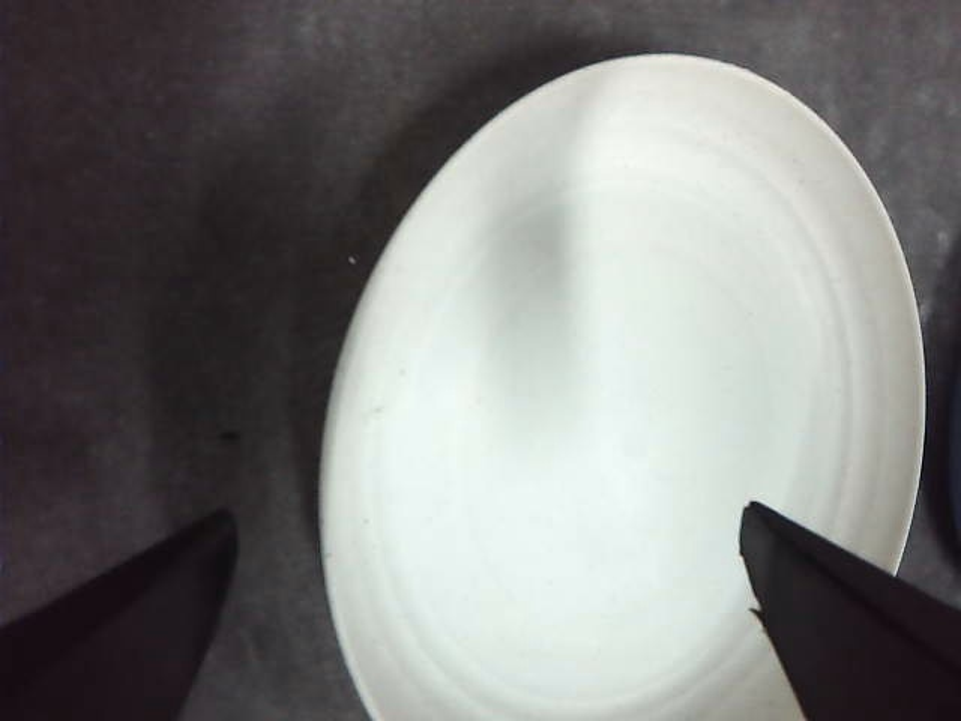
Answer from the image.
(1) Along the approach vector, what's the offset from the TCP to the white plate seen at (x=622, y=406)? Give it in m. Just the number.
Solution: 0.077
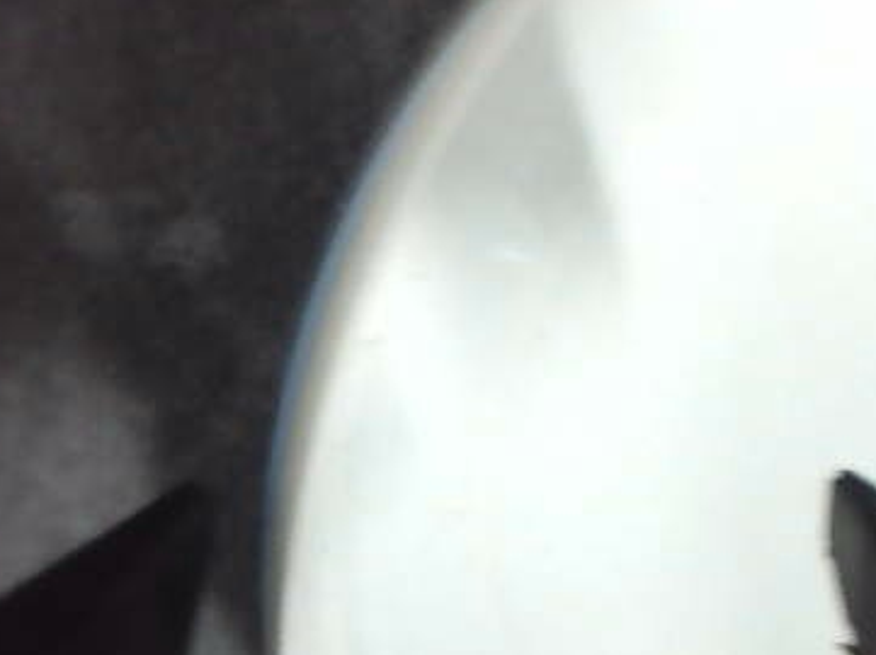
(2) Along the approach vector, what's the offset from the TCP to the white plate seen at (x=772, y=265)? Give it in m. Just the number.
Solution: 0.066
